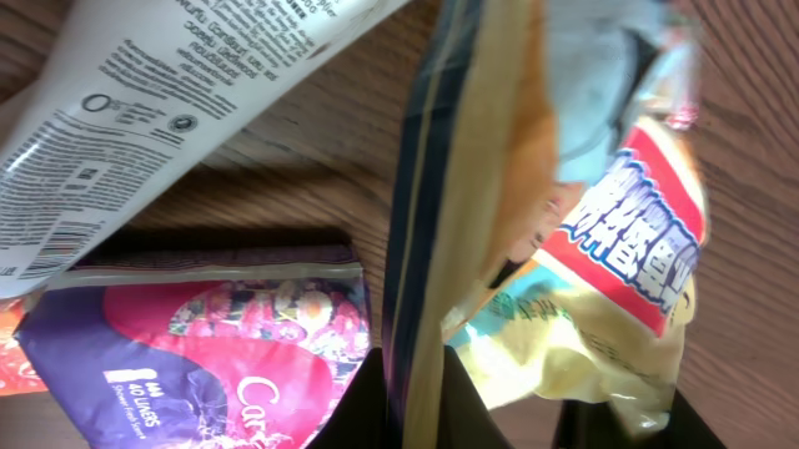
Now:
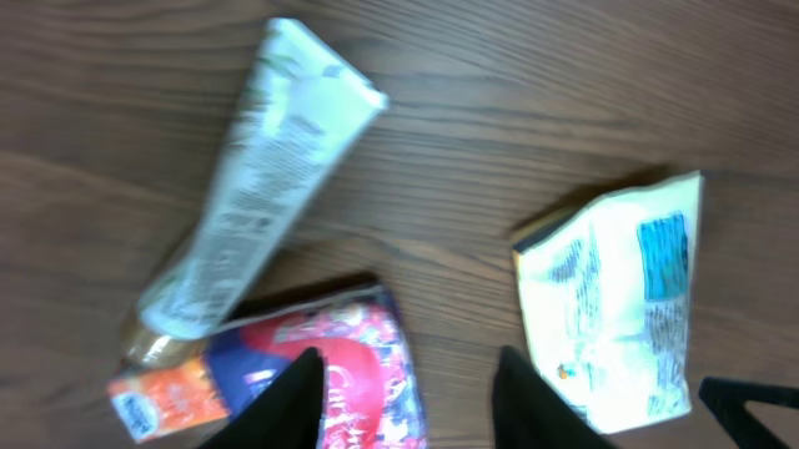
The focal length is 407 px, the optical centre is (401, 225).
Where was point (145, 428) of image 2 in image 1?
out of view
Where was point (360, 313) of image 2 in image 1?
[324, 313]
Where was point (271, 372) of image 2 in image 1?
[157, 372]
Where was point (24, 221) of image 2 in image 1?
out of view
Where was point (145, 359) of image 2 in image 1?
out of view
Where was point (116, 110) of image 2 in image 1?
out of view
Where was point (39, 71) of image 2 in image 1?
out of view
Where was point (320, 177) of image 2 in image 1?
[313, 68]
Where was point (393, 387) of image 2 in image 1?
hidden
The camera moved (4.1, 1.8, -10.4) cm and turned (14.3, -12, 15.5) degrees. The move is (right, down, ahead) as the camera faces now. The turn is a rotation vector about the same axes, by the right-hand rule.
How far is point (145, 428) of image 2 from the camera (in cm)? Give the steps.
In image 1: out of view, so can't triangulate
Depth by eye ~ 27.7 cm
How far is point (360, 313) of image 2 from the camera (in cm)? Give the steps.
In image 1: (324, 313)
Lens distortion: small
Without the rotation = (324, 313) rotated by (-14.3, 12, -15.5) degrees = (449, 433)
Disparity in y = 433 - 313 = 120 px
Pixels from centre = 433 - 225 = 208 px
Depth = (focal length * move down - pixels from centre * move ahead) / disparity = (407 * 1.8 - 208 * (-10.4)) / 120 = (732.6 - (-2163.2)) / 120 = 2895.8 / 120 = 24.1 cm
